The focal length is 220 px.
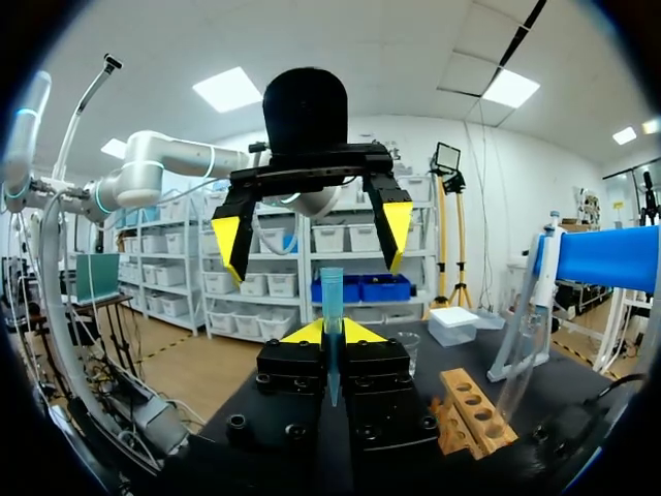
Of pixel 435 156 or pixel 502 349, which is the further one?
pixel 435 156

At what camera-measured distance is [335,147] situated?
166 millimetres

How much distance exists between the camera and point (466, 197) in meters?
2.213

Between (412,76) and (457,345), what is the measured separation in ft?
7.336

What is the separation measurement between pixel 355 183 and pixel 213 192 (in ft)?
4.956

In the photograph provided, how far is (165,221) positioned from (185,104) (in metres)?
1.440

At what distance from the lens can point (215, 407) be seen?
3.107 feet

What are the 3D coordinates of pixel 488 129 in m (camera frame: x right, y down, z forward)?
(2.131, -1.559, 2.178)

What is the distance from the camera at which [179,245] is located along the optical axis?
2.054 metres

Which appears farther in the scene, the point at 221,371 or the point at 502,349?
the point at 221,371

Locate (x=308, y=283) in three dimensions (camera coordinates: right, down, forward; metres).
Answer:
(-0.235, 0.369, 1.896)

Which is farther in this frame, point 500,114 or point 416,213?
point 500,114

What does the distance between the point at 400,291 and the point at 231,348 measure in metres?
1.723

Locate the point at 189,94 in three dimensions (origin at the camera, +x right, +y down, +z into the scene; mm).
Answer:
(-1550, -1569, 1531)

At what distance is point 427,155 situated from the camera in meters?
2.287

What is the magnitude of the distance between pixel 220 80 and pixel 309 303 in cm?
230.1

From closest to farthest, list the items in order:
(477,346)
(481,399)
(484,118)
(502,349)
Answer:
1. (481,399)
2. (502,349)
3. (477,346)
4. (484,118)

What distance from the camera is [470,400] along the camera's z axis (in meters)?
0.161

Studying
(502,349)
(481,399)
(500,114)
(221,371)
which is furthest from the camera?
(500,114)

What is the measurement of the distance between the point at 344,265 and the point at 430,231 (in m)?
0.976

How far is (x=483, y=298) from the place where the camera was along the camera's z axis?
214.0 cm

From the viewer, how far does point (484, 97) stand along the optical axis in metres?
1.597

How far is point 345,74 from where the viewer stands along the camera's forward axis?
1637mm
